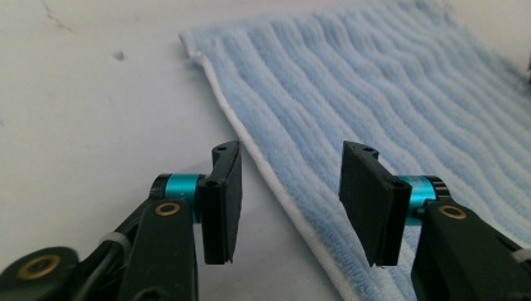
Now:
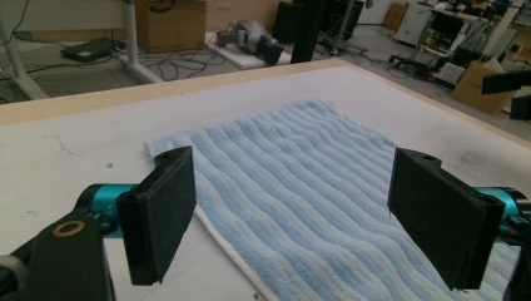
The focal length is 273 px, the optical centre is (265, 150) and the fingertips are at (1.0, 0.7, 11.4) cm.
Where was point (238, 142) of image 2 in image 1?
[318, 51]
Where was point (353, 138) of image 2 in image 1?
[481, 69]
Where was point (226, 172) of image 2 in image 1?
[302, 102]
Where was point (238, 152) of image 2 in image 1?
[319, 68]
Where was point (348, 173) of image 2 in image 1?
[474, 123]
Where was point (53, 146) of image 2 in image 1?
[35, 9]
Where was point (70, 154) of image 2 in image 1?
[61, 28]
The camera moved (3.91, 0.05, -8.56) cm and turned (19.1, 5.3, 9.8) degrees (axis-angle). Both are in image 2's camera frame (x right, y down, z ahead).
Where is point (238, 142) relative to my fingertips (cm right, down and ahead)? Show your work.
Same point in image 1: (318, 51)
Lens distortion: small
With the camera's turn undone = (318, 51) rotated by (-19.1, -5.3, -9.8) degrees = (281, 141)
Disparity in x = 281 - 238 = 43 px
Pixels from centre = 281 - 265 = 16 px
Depth = (focal length * move right - pixels from centre * move ahead) / disparity = (273 * 3.91 - 16 * (-8.56)) / 43 = (1067.43 - (-136.96)) / 43 = 1204.39 / 43 = 28.0 cm
Right of the camera = (x - centre x) * depth / focal length = (238 - 265) * 28.0 / 273 = -2.8 cm
Down from the camera = (y - centre y) * depth / focal length = (142 - 150) * 28.0 / 273 = -0.8 cm
Offset = (right, down, depth) - fingertips = (-2.8, -0.8, 28.0) - (1.0, 0.7, 11.4) = (-3.8, -1.5, 16.6) cm
If I closed now, would that point be between the fingertips? no
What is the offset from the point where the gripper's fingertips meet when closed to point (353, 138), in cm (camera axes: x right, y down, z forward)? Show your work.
Same point in image 1: (481, 69)
Lens distortion: small
With the camera's turn undone = (481, 69) rotated by (-19.1, -5.3, -9.8) degrees = (425, 135)
Disparity in x = 425 - 353 = 72 px
Pixels from centre = 425 - 265 = 160 px
Depth = (focal length * move right - pixels from centre * move ahead) / disparity = (273 * 3.91 - 160 * (-8.56)) / 72 = (1067.43 - (-1369.6)) / 72 = 2437.03 / 72 = 33.8 cm
Right of the camera = (x - centre x) * depth / focal length = (353 - 265) * 33.8 / 273 = 10.9 cm
Down from the camera = (y - centre y) * depth / focal length = (138 - 150) * 33.8 / 273 = -1.5 cm
Offset = (right, down, depth) - fingertips = (10.9, -1.5, 33.8) - (1.0, 0.7, 11.4) = (9.9, -2.2, 22.4) cm
If I closed now, would that point be between the fingertips? no
